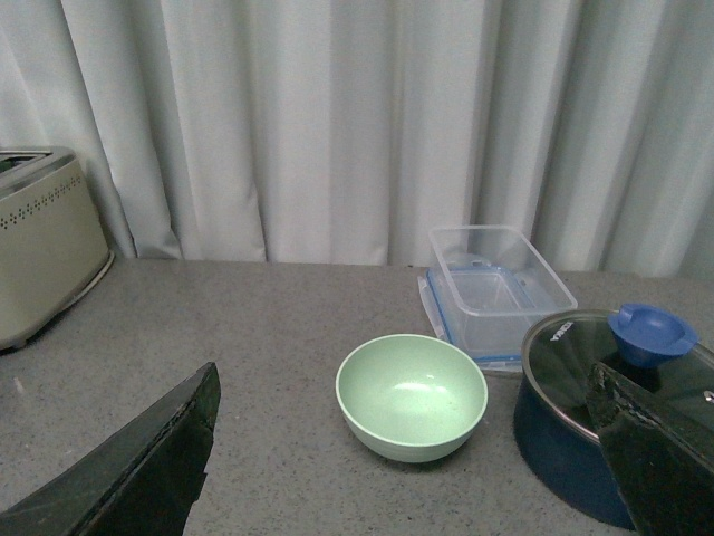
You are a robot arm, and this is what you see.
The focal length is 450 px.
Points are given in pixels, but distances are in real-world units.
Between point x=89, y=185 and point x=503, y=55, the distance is 59.9 cm.
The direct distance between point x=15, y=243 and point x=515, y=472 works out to 57.2 cm.
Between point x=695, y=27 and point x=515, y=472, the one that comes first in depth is point x=515, y=472.
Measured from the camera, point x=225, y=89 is 55.4 cm away.
